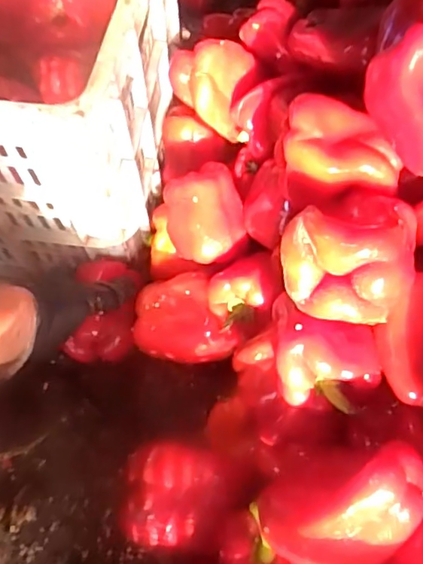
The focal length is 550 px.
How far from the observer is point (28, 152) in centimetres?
45.4

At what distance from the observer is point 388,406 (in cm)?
43.2

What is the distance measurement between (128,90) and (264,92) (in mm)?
140

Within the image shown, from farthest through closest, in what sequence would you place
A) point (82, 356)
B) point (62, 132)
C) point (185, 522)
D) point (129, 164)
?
point (82, 356) → point (129, 164) → point (185, 522) → point (62, 132)

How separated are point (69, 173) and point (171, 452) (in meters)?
0.26

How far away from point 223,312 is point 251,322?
30mm

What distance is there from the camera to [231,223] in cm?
54.3

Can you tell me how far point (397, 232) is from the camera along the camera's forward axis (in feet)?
1.22

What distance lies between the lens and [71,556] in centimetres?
53.3

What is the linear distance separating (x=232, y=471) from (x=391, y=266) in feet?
0.77

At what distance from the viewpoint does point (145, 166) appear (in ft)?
2.01

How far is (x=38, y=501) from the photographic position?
55.7cm

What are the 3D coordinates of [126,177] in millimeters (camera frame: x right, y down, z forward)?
(-81, -100, 539)

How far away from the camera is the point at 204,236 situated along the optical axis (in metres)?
0.54

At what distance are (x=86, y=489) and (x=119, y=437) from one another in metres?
0.06

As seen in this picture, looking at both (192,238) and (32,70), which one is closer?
(192,238)

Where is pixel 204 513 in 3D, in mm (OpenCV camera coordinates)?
(-6, 197, 472)

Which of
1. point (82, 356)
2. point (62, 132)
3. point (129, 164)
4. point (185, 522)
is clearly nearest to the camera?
point (62, 132)

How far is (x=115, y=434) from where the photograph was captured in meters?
0.58

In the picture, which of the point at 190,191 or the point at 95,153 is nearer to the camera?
the point at 95,153

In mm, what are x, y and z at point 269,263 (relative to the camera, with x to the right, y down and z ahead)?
(56, -18, 537)

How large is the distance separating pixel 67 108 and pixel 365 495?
33.1 centimetres

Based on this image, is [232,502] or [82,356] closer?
[232,502]
